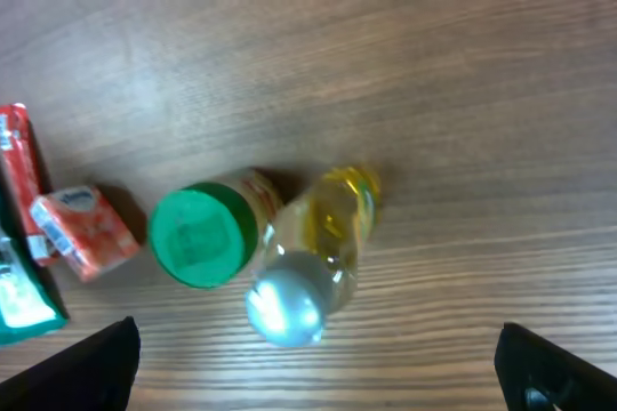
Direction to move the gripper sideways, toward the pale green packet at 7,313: left.
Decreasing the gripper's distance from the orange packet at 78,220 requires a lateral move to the left.
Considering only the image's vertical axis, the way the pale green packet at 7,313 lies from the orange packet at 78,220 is down.
